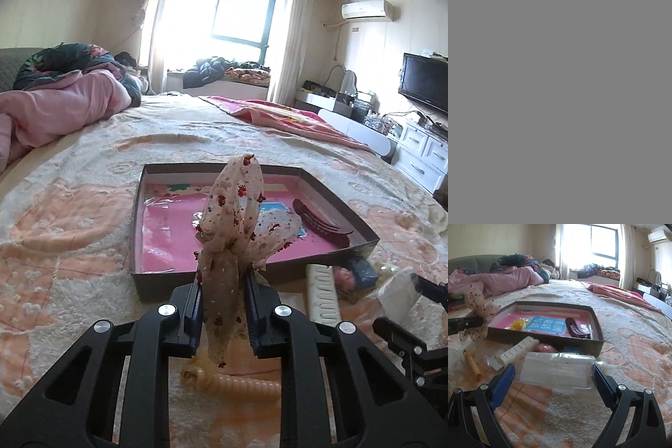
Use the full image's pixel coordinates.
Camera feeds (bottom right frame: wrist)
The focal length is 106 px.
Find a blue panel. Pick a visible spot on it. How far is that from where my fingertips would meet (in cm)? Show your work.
Where the fingertips would meet: pixel (553, 366), depth ~ 12.9 cm
Blue panel: pixel (547, 326), depth ~ 29.1 cm
Ahead = object depth - fingertip depth = 29.1 - 12.9 = 16.2 cm
Right of the fingertips ~ -1.6 cm
Down from the fingertips ~ -6.8 cm
Distance = sqrt(ahead**2 + right**2 + down**2) = sqrt(16.2**2 + (-1.6)**2 + (-6.8)**2) = 17.6 cm
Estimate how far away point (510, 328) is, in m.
0.27
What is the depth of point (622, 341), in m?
0.24
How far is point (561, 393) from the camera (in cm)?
12.8
